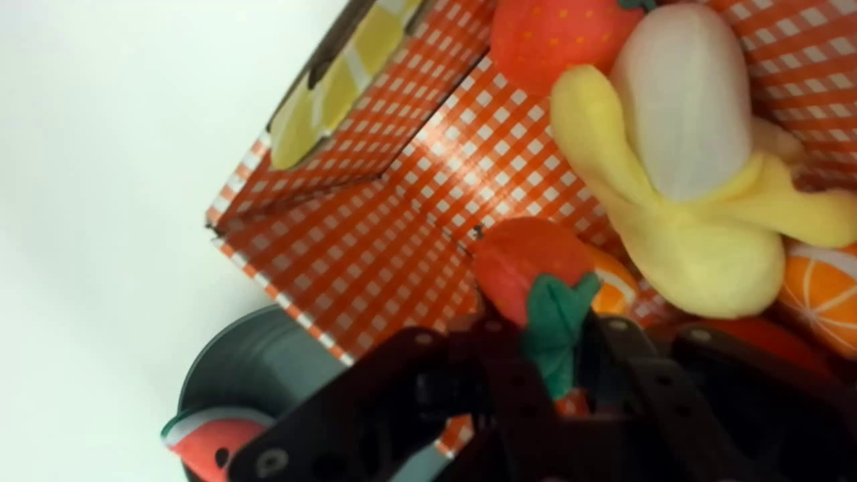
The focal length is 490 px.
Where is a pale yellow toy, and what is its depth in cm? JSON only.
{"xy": [688, 181], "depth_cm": 15.2}
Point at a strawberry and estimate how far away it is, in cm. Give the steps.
Pixel: (552, 34)
Edge pixels: (491, 47), (620, 47)
Size in the image = 620 − 491 = 129 px
Real size ≈ 4.4 cm
Depth = focal length × real size ÷ size in the image = 490 × 4.4 ÷ 129 = 16.7 cm
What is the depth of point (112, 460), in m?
0.400
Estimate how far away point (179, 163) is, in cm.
28.5
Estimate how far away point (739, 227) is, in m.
0.159
